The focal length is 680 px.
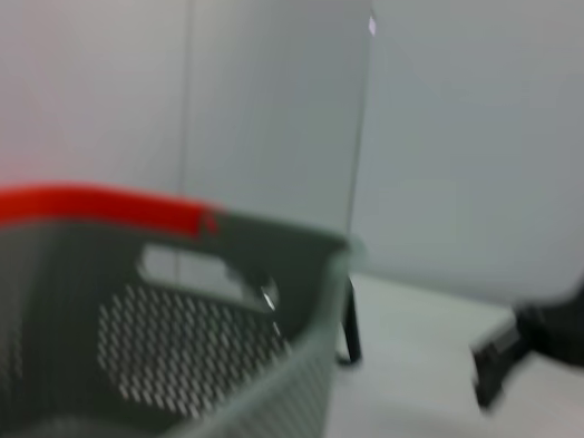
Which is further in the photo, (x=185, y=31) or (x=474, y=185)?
(x=474, y=185)

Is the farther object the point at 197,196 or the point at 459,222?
the point at 459,222

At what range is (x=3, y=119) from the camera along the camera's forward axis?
0.468 meters

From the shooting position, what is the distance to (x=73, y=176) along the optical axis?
531 millimetres

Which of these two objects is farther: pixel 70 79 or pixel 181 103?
pixel 181 103

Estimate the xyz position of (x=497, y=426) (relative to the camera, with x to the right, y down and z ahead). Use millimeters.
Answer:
(175, 177, 575)

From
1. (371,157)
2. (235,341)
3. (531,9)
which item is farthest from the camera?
(371,157)

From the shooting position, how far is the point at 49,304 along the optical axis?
49.8 centimetres

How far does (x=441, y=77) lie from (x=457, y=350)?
37.5cm

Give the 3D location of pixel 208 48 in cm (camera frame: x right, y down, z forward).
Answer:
(-7.8, -16.0, 64.5)

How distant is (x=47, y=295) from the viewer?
19.50 inches

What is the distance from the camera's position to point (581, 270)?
88.4cm

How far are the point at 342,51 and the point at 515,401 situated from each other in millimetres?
484

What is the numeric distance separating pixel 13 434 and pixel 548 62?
725 mm

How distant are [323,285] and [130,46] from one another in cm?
30.9

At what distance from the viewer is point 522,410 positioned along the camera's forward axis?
1.989 ft

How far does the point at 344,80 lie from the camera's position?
905mm

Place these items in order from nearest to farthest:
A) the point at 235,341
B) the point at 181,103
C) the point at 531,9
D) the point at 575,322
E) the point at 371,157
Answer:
the point at 575,322, the point at 235,341, the point at 181,103, the point at 531,9, the point at 371,157

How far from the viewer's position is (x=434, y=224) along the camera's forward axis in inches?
37.42

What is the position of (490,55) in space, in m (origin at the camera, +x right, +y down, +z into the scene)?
(0.255, -0.210, 0.879)

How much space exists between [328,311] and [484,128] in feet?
2.054

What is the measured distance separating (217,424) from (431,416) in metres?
0.376

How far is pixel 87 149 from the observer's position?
53.9 centimetres
